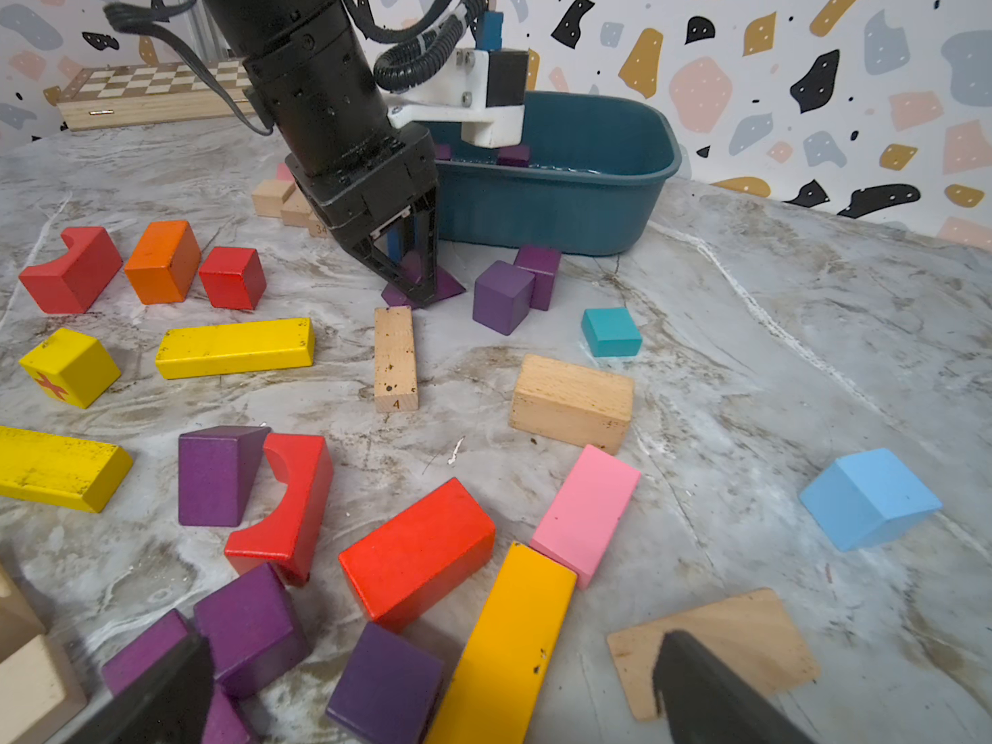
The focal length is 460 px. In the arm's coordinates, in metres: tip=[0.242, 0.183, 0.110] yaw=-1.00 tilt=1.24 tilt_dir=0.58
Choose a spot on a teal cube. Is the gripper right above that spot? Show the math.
Teal cube: pixel (611, 331)
Spot straight below the gripper: (443, 741)
Offset right in the image: about 0.106 m
Offset up in the image: about 0.200 m
Image right, in the arm's axes = (cos(yaw), sin(yaw)) = (cos(-1.00), sin(-1.00)) = (0.540, -0.841)
Image up, in the arm's axes = (-sin(yaw), cos(yaw)) = (0.841, 0.540)
Move = offset right * image right + offset up * image up = 0.106 * (0.540, -0.841) + 0.200 * (0.841, 0.540) = (0.225, 0.019) m
New position = tip + move = (0.242, 0.183) + (0.225, 0.019) = (0.467, 0.202) m
Distance to move = sqrt(0.225^2 + 0.019^2) = 0.226 m
Lined up (within 0.02 m)? 0.226 >= 0.02, so no
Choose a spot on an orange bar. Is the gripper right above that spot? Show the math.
Orange bar: pixel (430, 548)
Spot straight below the gripper: (443, 741)
Offset right in the image: about -0.005 m
Offset up in the image: about 0.057 m
Image right, in the arm's axes = (cos(yaw), sin(yaw)) = (cos(-1.00), sin(-1.00)) = (0.540, -0.841)
Image up, in the arm's axes = (-sin(yaw), cos(yaw)) = (0.841, 0.540)
Move = offset right * image right + offset up * image up = -0.005 * (0.540, -0.841) + 0.057 * (0.841, 0.540) = (0.045, 0.035) m
New position = tip + move = (0.242, 0.183) + (0.045, 0.035) = (0.287, 0.218) m
Distance to move = sqrt(0.045^2 + 0.035^2) = 0.057 m
Lined up (within 0.02 m)? 0.057 >= 0.02, so no
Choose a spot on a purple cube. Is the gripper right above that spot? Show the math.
Purple cube: pixel (246, 618)
Spot straight below the gripper: (443, 741)
Offset right in the image: about -0.071 m
Offset up in the image: about 0.032 m
Image right, in the arm's axes = (cos(yaw), sin(yaw)) = (cos(-1.00), sin(-1.00)) = (0.540, -0.841)
Image up, in the arm's axes = (-sin(yaw), cos(yaw)) = (0.841, 0.540)
Move = offset right * image right + offset up * image up = -0.071 * (0.540, -0.841) + 0.032 * (0.841, 0.540) = (-0.011, 0.077) m
New position = tip + move = (0.242, 0.183) + (-0.011, 0.077) = (0.231, 0.260) m
Distance to move = sqrt((-0.011)^2 + 0.077^2) = 0.078 m
Lined up (within 0.02 m)? 0.078 >= 0.02, so no
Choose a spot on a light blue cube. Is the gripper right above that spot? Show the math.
Light blue cube: pixel (868, 500)
Spot straight below the gripper: (443, 741)
Offset right in the image: about 0.181 m
Offset up in the image: about 0.078 m
Image right, in the arm's axes = (cos(yaw), sin(yaw)) = (cos(-1.00), sin(-1.00)) = (0.540, -0.841)
Image up, in the arm's axes = (-sin(yaw), cos(yaw)) = (0.841, 0.540)
Move = offset right * image right + offset up * image up = 0.181 * (0.540, -0.841) + 0.078 * (0.841, 0.540) = (0.163, -0.110) m
New position = tip + move = (0.242, 0.183) + (0.163, -0.110) = (0.405, 0.073) m
Distance to move = sqrt(0.163^2 + (-0.110)^2) = 0.197 m
Lined up (within 0.02 m)? 0.197 >= 0.02, so no
